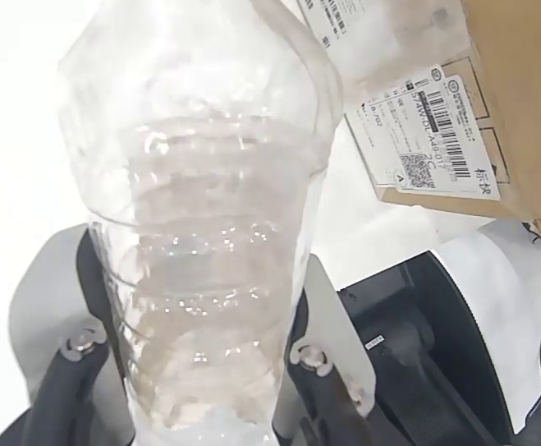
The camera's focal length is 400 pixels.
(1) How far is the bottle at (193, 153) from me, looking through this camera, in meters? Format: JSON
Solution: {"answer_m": 0.078}
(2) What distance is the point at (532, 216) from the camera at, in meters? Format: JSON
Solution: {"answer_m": 0.238}
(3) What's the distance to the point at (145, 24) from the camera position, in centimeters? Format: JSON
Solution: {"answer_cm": 7.5}
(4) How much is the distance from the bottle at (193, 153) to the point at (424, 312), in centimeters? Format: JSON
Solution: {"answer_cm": 86.4}
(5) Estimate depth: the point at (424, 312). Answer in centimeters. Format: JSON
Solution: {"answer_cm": 85.1}
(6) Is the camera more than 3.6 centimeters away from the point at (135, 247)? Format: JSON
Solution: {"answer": true}
